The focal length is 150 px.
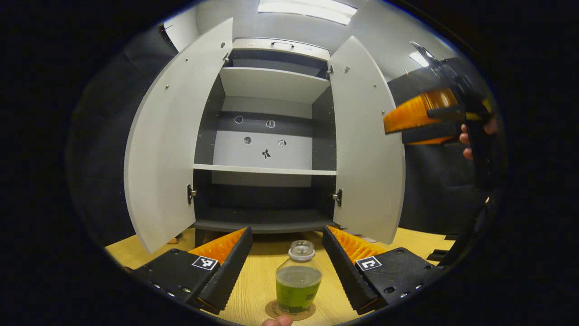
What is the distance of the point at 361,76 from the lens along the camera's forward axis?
0.32 m

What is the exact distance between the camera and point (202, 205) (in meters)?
0.42

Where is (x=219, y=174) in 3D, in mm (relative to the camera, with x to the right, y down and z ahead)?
(-303, 47, 578)

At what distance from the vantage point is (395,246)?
1.165ft

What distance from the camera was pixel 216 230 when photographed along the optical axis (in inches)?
13.22

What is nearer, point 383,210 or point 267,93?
point 383,210

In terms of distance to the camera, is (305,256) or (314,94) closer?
(305,256)

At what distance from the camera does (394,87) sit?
0.81m

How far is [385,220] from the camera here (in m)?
0.24

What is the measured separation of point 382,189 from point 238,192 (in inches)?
21.68

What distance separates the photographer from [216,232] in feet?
1.65

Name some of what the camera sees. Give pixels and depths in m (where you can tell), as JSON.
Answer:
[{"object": "coaster", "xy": [272, 311]}, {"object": "tall cabinet", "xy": [267, 149], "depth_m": 0.664}]

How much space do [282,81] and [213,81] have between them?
0.29m

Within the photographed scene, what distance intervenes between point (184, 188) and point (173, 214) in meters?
0.09

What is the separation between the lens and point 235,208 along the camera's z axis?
22.03 inches

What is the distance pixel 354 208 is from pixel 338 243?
29.3 cm

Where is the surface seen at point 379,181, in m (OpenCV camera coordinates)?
(0.205, 0.043, 0.282)

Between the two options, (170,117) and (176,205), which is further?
(176,205)
